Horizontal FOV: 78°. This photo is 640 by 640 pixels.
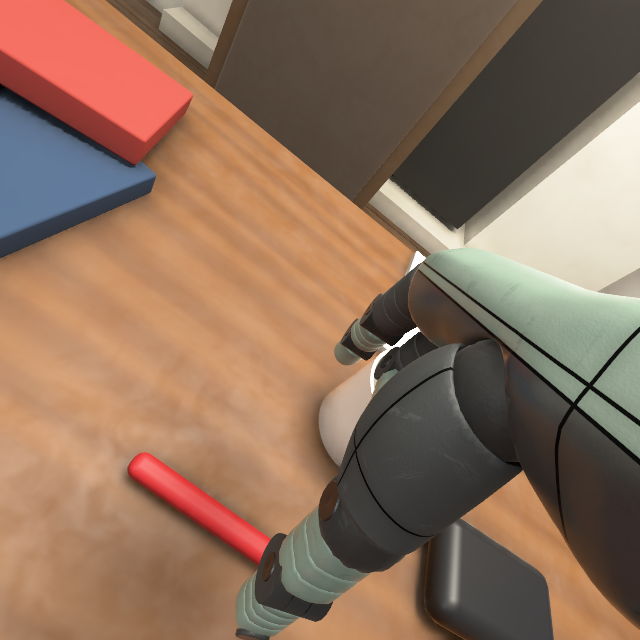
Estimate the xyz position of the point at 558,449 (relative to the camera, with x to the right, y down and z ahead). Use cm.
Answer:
(4.0, 2.2, 6.6)

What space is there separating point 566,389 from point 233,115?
0.613 metres

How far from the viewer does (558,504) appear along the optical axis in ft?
0.224

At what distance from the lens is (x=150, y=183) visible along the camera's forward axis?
391 millimetres

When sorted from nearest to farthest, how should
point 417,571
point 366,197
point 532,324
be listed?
point 532,324 → point 417,571 → point 366,197

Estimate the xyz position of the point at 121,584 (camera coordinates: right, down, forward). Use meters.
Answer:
(-0.118, 0.157, 0.234)

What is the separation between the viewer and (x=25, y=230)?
0.957 feet

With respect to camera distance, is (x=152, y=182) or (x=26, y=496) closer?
(x=26, y=496)

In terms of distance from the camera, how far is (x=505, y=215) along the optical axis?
1.630 m

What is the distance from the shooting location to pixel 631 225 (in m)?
1.514

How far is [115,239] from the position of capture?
356mm

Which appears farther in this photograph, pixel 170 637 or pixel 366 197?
pixel 366 197

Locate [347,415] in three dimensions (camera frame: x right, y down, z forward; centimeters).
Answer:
(2.3, 8.0, 33.1)

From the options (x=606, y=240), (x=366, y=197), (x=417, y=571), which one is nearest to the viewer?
(x=417, y=571)

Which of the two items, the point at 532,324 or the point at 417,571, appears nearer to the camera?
the point at 532,324

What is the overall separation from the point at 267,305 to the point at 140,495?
0.211 meters

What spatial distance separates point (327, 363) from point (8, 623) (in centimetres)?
29.4

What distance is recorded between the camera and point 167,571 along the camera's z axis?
25.0 cm

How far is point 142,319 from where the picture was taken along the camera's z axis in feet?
1.081

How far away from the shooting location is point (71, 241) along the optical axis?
33.1 centimetres

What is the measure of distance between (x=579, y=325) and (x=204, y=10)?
1.883m

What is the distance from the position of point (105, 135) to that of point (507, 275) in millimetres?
382

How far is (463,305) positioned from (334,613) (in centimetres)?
28.9
